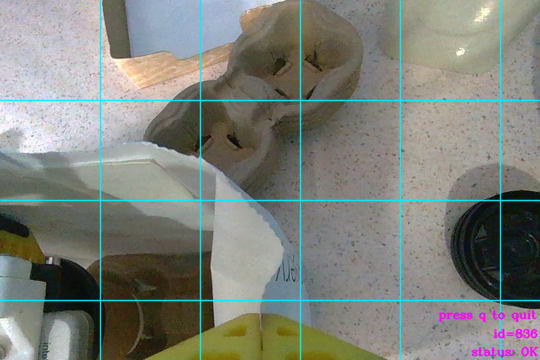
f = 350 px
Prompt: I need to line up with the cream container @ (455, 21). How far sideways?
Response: 7 inches right

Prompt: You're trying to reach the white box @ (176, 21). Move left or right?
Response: left

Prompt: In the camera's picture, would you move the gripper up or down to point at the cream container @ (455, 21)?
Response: up

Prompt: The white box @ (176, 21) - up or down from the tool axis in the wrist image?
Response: up

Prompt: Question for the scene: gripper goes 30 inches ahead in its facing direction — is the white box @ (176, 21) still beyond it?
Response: no

